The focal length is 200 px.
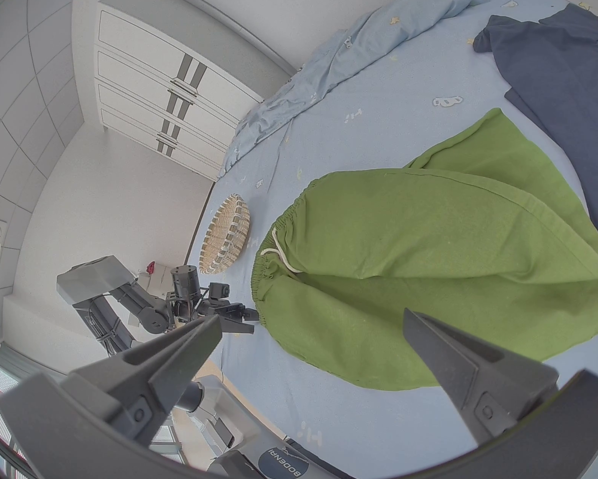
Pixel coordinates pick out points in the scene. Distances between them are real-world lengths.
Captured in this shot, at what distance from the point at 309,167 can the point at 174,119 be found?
5.827 feet

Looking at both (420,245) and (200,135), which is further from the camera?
(200,135)

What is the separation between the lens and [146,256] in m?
2.62

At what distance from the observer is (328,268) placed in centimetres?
27.9

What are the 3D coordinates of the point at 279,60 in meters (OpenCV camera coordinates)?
(-0.181, -1.470, 1.246)

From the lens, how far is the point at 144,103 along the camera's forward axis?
124.1cm

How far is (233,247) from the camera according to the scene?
20.85 inches

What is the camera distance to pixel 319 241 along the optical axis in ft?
0.98

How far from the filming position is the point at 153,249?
2.68m

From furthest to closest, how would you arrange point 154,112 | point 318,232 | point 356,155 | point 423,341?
point 154,112
point 356,155
point 318,232
point 423,341

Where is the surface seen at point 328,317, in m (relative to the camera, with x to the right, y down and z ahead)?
(0.037, 0.101, 0.247)

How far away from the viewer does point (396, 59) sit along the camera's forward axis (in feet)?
1.15

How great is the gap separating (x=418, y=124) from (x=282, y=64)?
1658 mm

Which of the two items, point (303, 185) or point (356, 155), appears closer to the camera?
point (356, 155)

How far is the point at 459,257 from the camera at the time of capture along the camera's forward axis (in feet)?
0.50

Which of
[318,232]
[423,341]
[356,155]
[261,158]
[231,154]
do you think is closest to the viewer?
[423,341]

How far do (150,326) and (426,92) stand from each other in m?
0.72

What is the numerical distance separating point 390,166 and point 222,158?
2071 millimetres

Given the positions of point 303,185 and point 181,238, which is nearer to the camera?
point 303,185

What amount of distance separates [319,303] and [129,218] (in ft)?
11.24

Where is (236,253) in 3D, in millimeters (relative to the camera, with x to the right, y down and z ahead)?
(-179, 42, 551)

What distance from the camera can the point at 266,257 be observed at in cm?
39.2

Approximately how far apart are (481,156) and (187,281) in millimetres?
509
